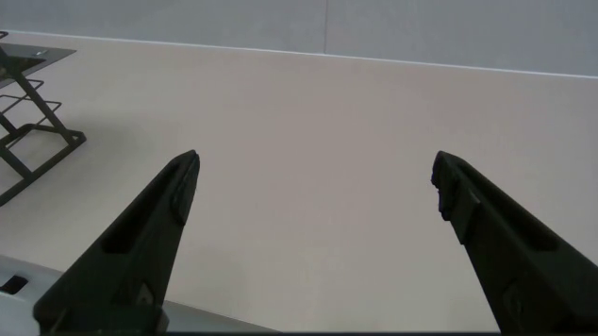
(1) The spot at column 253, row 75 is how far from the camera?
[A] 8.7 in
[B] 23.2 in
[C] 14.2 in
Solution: B
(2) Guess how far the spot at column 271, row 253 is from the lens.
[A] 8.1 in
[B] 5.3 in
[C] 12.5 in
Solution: C
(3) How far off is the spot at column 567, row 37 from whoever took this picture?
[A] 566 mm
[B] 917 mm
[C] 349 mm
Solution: A
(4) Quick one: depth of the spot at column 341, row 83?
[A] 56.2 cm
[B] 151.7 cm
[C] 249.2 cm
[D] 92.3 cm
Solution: A
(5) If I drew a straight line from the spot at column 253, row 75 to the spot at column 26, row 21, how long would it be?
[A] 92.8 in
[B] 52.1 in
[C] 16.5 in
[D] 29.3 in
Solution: D
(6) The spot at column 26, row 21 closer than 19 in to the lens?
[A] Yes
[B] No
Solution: B
